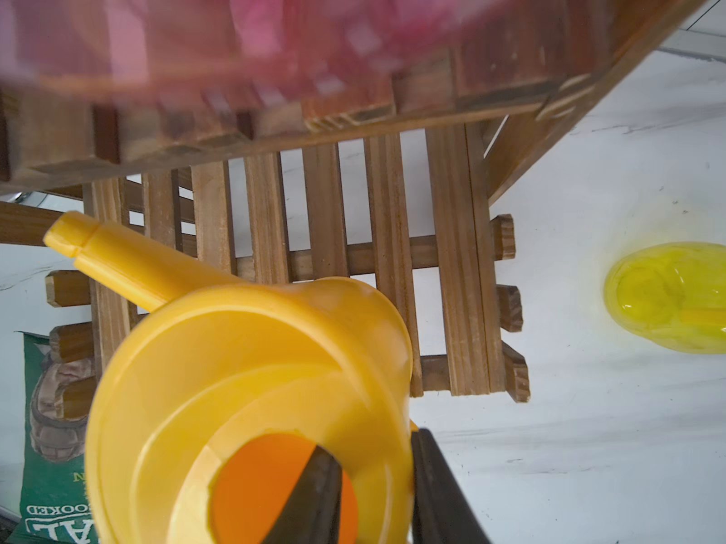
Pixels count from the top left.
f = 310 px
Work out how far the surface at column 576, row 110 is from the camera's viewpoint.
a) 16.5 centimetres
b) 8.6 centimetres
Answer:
b) 8.6 centimetres
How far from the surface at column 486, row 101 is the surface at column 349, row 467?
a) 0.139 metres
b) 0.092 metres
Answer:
b) 0.092 metres
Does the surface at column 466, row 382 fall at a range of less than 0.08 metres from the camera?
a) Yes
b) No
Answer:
b) No
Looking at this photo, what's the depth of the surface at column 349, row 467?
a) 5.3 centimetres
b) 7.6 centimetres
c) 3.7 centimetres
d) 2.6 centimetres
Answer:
b) 7.6 centimetres
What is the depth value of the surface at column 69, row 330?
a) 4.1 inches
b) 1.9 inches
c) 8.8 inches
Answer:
c) 8.8 inches
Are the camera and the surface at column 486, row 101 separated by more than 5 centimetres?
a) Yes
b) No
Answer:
a) Yes
